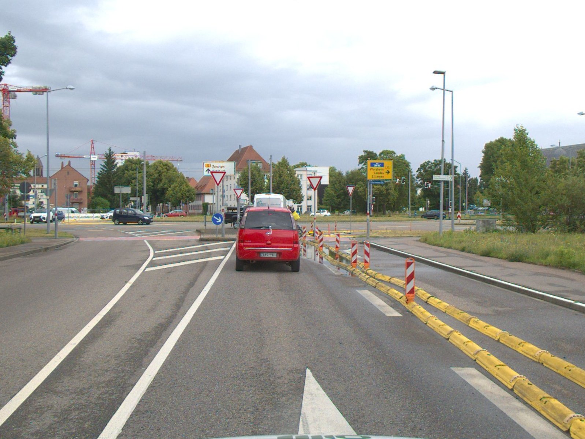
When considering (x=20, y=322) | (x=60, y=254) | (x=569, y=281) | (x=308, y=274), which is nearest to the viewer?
(x=20, y=322)

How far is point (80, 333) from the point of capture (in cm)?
744

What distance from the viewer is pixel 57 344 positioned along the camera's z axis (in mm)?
6933

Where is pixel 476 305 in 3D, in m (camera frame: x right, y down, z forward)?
(3.07, 1.36, 9.87)

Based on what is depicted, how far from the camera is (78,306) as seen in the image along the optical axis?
31.9 feet

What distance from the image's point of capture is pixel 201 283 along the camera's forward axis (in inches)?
488

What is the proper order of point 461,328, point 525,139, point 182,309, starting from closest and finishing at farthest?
point 461,328 < point 182,309 < point 525,139

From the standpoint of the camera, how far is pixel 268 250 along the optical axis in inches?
582

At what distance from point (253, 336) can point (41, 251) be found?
66.9ft

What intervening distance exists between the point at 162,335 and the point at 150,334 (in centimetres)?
18

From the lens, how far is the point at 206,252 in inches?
855

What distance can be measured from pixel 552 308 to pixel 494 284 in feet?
10.9

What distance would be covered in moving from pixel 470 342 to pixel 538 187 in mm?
30013

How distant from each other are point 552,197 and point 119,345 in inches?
1194

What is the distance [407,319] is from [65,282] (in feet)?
25.8

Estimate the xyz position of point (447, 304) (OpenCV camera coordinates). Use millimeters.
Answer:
(2483, 1294, 9469)

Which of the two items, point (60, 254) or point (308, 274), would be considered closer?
point (308, 274)

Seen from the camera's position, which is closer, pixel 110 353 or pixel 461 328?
pixel 110 353

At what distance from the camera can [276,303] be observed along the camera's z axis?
9.85 meters

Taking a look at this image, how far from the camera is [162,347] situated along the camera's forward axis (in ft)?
21.4

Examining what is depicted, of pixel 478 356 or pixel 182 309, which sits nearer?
pixel 478 356

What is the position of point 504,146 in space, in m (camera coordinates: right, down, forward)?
(12.47, -4.11, 34.68)

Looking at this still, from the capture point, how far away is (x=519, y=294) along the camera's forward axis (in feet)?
37.2
